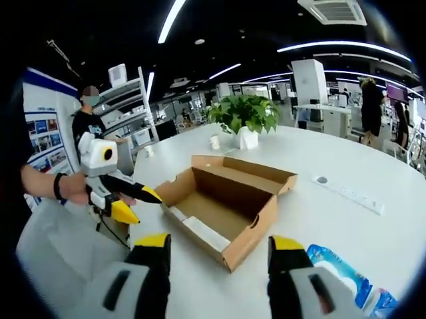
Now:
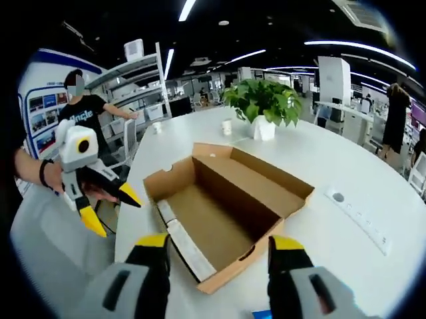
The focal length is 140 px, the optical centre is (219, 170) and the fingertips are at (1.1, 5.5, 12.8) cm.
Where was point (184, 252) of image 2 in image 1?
[201, 235]
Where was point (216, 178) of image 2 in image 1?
[216, 180]
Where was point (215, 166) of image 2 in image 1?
[213, 171]
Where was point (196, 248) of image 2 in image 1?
[211, 230]
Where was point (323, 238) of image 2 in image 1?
[314, 212]
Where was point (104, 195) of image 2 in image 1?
[123, 200]
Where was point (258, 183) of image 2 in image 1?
[251, 180]
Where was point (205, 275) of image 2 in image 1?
[223, 246]
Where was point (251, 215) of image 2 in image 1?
[251, 202]
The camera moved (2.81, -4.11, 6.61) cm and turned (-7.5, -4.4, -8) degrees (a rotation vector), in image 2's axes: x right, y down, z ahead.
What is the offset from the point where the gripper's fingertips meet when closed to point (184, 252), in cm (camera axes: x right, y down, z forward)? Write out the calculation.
Same point in image 1: (201, 235)
Lens distortion: too large to triangulate
Estimated depth ~ 18.1 cm
Right of the camera ~ -5.3 cm
Down from the camera ~ 12.4 cm
From the fingertips = (right, down, depth) - fingertips = (-5.3, 12.4, 18.1) - (1.1, 5.5, 12.8) = (-6.4, 6.9, 5.3) cm
Between the fingers? no
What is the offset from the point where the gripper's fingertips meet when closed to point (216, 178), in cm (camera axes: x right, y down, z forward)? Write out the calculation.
Same point in image 1: (216, 180)
Lens distortion: small
With the camera's turn undone = (216, 180) rotated by (7.5, 4.4, 8) degrees = (227, 162)
Disparity in y = 162 - 178 = -16 px
Pixels from centre = 162 - 170 = -8 px
Depth = (focal length * move down - pixels from centre * move ahead) / disparity = (140 * (-4.11) - (-8) * 6.61) / (-16) = (-575.4 - (-52.88)) / (-16) = -522.52 / (-16) = 32.7 cm
Right of the camera ~ -0.6 cm
Down from the camera ~ 1.7 cm
From the fingertips = (right, down, depth) - fingertips = (-0.6, 1.7, 32.7) - (1.1, 5.5, 12.8) = (-1.7, -3.8, 19.9) cm
Between the fingers? no
